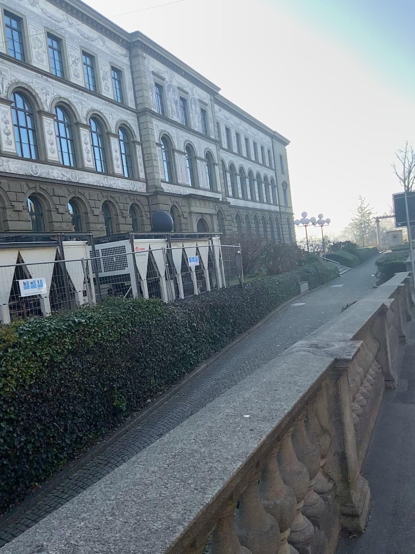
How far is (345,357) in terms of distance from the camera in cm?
266

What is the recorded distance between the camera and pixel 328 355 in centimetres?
257

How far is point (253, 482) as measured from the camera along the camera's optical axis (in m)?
1.78

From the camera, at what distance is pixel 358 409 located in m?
3.06

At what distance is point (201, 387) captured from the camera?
6.95 ft

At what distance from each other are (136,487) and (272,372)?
120 cm

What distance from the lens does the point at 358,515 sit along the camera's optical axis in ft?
8.71

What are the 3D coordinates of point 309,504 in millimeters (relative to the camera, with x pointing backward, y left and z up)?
(-2379, -531, -1207)

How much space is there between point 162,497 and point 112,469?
26 centimetres

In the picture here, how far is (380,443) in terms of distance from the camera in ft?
12.8

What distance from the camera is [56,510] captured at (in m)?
1.07

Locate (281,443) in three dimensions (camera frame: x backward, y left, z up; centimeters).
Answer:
(-210, -34, -79)

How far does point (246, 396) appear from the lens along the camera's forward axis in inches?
72.4

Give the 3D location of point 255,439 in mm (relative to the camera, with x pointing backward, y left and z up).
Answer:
(-1400, -148, -513)
